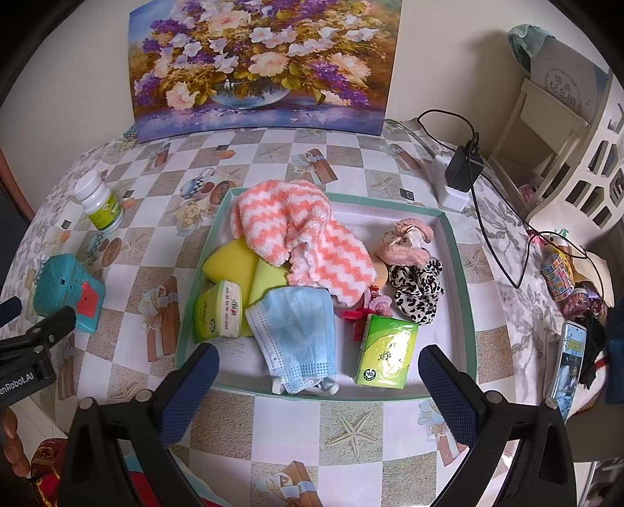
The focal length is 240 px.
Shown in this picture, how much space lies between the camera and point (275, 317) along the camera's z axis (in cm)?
18.8

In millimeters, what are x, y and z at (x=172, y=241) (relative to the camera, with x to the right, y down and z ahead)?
(-193, -45, 279)

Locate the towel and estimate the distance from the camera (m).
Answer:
(312, 238), 0.198 m

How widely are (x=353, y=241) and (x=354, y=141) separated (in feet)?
0.93

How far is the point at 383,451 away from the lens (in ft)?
0.58

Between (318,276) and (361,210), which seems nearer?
(318,276)

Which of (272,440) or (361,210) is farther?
(361,210)

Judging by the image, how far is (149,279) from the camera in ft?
0.82

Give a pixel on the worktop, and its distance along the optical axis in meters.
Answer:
[351,425], 0.192 meters

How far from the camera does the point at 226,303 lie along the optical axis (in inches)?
7.17

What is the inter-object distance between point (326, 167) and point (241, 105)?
24.8 centimetres

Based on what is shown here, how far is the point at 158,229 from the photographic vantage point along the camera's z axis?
28.8cm

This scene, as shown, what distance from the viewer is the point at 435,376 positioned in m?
0.09

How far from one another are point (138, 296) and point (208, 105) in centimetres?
41.4

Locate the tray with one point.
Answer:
(460,269)

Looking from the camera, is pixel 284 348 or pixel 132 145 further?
pixel 132 145

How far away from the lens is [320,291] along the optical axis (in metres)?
0.21

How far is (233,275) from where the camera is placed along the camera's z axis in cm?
22.2

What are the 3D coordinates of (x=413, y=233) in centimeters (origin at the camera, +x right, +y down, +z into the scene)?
(10.0, -4.3, 23.0)

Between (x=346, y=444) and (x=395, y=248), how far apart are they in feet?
0.63
